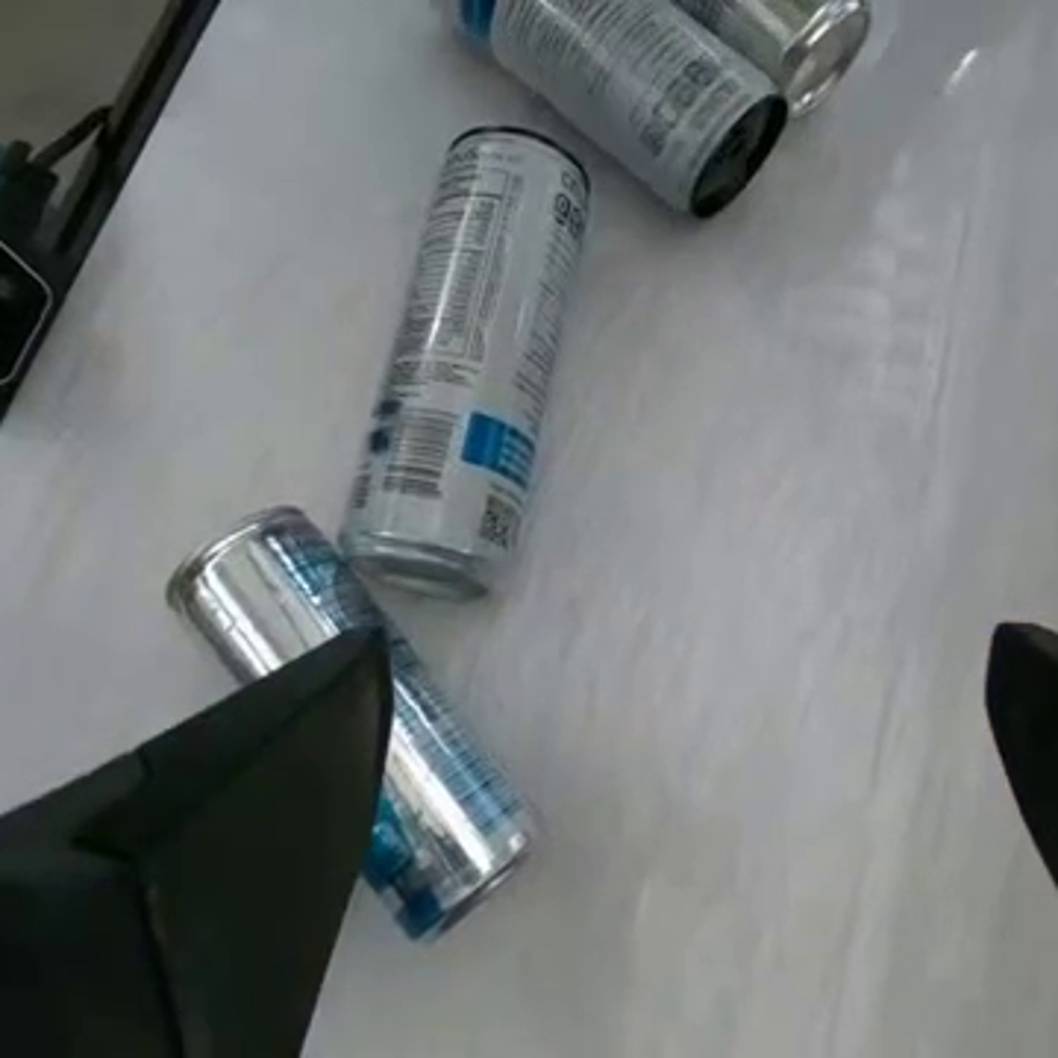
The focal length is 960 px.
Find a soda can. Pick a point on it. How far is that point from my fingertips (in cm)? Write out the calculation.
Where the fingertips would meet: pixel (696, 688), depth ≈ 10.9 cm
Soda can: pixel (445, 474), depth ≈ 29.3 cm
Forward = object depth - fingertip depth = 29.3 - 10.9 = 18.4 cm
Right of the fingertips ≈ -5.9 cm
Down from the fingertips ≈ -3.4 cm
Distance = sqrt(forward^2 + right^2 + down^2) = sqrt(18.4^2 + (-5.9)^2 + (-3.4)^2) = 19.6 cm
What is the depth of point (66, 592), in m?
0.338
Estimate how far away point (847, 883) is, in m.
0.316
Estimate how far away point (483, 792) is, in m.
0.277
